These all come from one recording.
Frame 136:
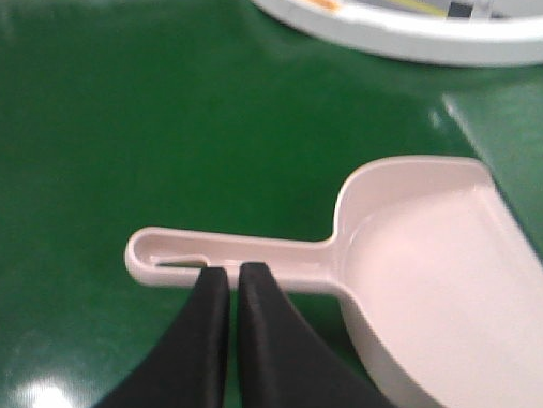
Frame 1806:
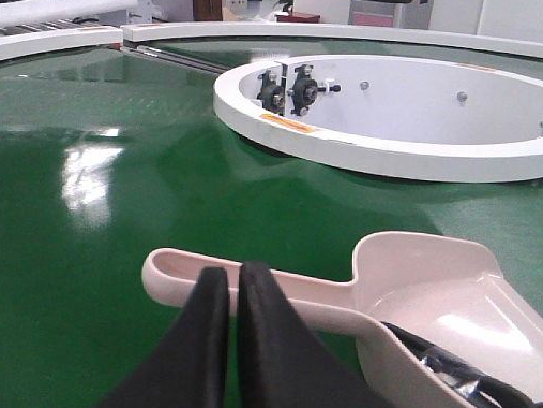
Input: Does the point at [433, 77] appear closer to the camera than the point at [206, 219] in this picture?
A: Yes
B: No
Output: B: No
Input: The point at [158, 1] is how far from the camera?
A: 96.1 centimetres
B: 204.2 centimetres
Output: B: 204.2 centimetres
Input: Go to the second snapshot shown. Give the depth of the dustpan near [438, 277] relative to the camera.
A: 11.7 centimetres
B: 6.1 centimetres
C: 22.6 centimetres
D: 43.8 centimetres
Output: D: 43.8 centimetres
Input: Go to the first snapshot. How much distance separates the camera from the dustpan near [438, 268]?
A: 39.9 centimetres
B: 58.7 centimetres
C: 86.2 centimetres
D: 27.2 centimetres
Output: A: 39.9 centimetres
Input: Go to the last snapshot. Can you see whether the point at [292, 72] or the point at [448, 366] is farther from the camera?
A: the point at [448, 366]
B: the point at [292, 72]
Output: B: the point at [292, 72]
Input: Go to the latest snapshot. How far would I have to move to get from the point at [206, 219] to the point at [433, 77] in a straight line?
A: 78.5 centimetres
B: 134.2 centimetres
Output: A: 78.5 centimetres
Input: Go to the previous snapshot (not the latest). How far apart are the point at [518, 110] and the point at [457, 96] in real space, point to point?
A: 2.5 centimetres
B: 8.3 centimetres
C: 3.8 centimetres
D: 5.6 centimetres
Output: D: 5.6 centimetres
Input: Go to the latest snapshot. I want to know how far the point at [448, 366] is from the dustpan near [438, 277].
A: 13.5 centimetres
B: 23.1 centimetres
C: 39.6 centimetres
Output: A: 13.5 centimetres
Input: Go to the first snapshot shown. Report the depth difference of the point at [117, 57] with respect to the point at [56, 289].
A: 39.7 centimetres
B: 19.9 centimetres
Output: B: 19.9 centimetres
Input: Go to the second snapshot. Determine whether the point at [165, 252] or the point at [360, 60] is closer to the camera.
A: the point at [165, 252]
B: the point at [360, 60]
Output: A: the point at [165, 252]
